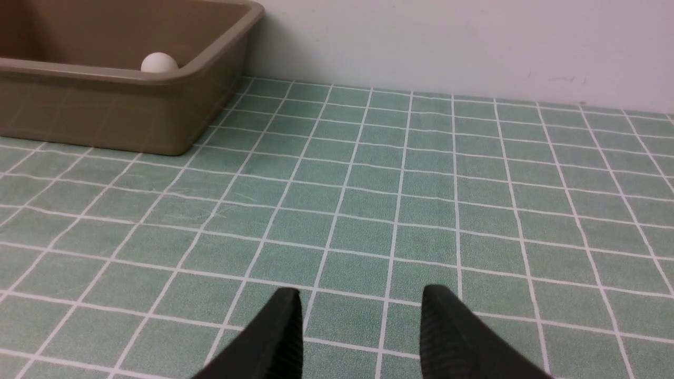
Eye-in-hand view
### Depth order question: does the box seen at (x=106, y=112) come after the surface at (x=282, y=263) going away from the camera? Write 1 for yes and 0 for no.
1

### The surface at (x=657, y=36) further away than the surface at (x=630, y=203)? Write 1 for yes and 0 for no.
1

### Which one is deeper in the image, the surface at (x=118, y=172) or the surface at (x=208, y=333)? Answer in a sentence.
Of the two, the surface at (x=208, y=333) and the surface at (x=118, y=172), the farther is the surface at (x=118, y=172).

